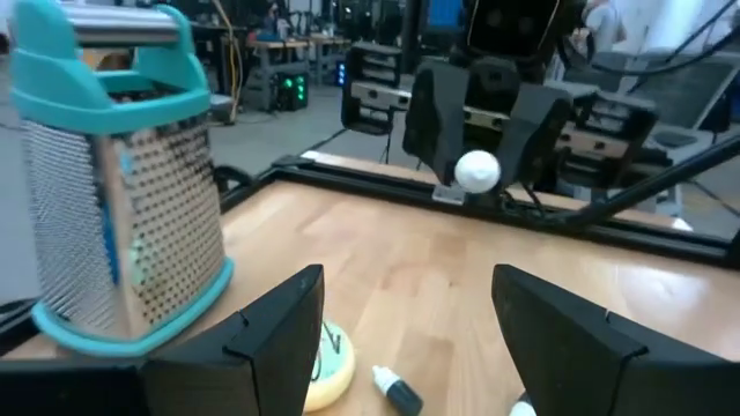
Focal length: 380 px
Input: Would pushing the small bottle @ (405, 399) to the right, as seen from the camera, move it toward the metal grater @ (127, 227)?
Output: No
Input: Would a person facing the camera see the metal grater @ (127, 227) to the left of the small bottle @ (405, 399)?
Output: No
Input: Scanning this photo from bottom to top, which of the small bottle @ (405, 399) or the metal grater @ (127, 227) do you reach last?
Output: The metal grater
